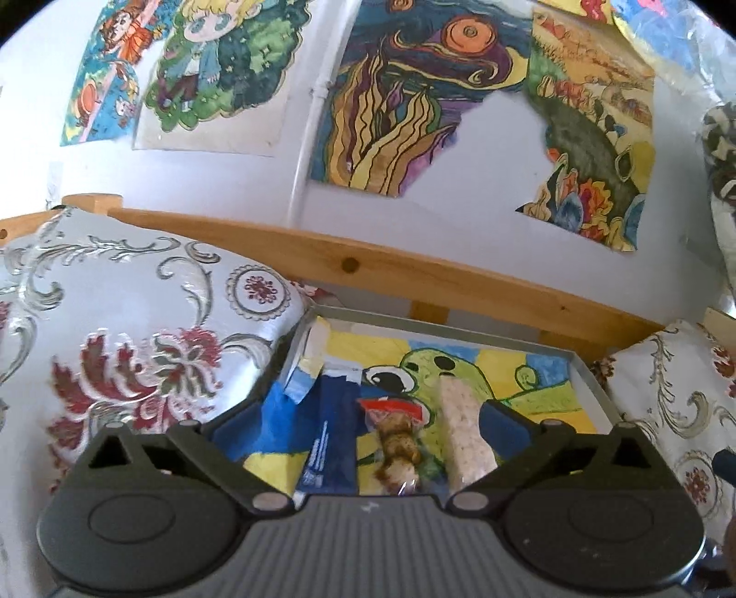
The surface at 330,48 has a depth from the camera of 0.362 metres.
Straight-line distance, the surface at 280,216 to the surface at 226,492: 0.433 metres.
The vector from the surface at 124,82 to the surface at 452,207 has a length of 0.604 metres.
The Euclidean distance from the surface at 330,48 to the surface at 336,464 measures 0.503 metres.
